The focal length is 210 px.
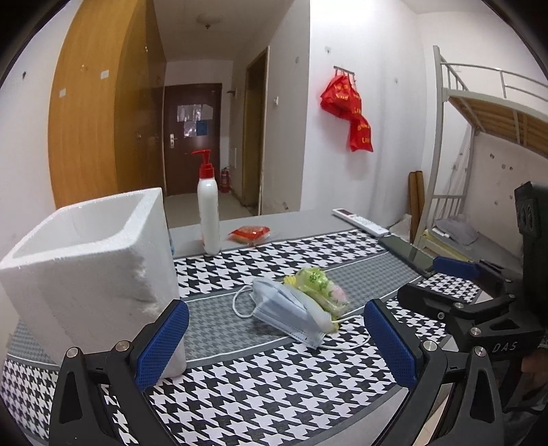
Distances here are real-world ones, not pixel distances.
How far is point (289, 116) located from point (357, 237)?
53.27 inches

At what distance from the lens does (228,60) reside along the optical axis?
2.76 metres

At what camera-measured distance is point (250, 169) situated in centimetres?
278.6

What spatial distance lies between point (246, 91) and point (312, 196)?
6.257 feet

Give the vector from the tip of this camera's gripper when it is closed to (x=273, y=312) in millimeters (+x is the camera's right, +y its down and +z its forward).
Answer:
(-2, 51, 107)

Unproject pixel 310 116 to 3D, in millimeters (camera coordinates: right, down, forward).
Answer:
(240, -837, 1257)

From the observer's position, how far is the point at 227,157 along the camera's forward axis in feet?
11.96

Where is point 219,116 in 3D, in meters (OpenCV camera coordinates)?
(-1.010, -2.181, 3.236)

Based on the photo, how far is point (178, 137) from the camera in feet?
10.24

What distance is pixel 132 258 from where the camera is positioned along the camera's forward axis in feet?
0.37

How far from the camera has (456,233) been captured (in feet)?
3.71

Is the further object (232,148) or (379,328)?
(232,148)

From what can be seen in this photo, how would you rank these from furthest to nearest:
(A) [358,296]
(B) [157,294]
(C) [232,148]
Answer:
(C) [232,148], (A) [358,296], (B) [157,294]

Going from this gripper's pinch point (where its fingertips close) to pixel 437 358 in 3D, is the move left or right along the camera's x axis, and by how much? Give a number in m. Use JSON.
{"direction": "right", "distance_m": 0.062}

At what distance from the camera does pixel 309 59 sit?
1052 millimetres

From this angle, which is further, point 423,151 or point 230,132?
point 230,132

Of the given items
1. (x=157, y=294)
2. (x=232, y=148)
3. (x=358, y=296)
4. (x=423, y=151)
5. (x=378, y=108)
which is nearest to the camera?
(x=157, y=294)

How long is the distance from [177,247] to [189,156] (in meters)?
3.55

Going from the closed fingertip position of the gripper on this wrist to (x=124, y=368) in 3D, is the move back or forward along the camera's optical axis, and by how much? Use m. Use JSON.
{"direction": "back", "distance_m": 0.081}

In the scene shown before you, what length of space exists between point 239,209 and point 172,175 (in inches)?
62.81

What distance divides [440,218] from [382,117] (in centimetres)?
100.2

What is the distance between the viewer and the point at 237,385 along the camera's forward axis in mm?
179

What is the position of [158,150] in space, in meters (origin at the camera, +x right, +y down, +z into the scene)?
(-1.835, -1.374, 2.714)

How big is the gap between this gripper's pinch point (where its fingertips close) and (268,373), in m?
0.13

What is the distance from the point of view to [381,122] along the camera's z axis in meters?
1.48

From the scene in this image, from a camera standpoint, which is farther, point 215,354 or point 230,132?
point 230,132

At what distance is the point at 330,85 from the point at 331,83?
2.8 cm
